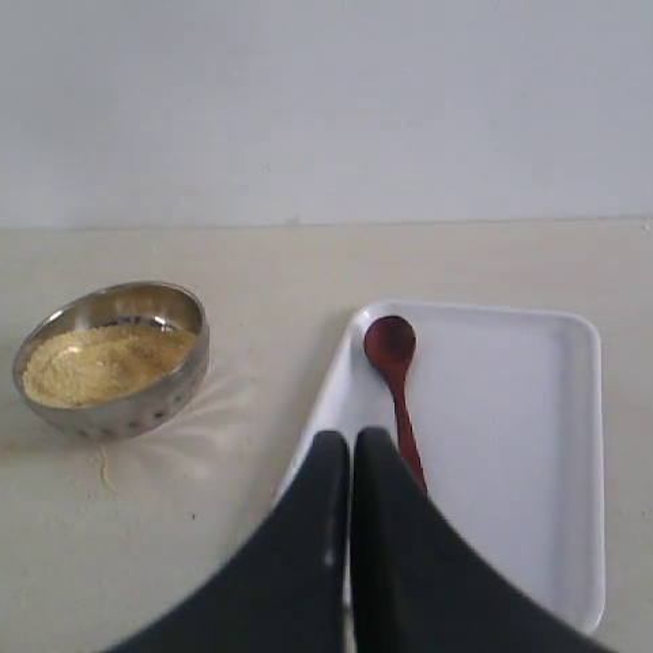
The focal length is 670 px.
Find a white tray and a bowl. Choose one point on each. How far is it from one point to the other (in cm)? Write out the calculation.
White tray: pixel (504, 381), depth ~ 50.1 cm
Bowl: pixel (159, 305), depth ~ 54.0 cm
Offset in the image plane ~ 27.4 cm
Depth offset = 54.0 - 50.1 = 3.9 cm
Total distance = sqrt(offset in the image plane**2 + depth offset**2) = sqrt(27.4**2 + 3.9**2) = 27.7 cm
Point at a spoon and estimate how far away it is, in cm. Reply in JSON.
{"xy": [389, 339], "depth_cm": 53.6}
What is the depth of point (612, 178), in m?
0.623
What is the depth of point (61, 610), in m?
0.404
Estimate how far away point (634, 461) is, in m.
0.433
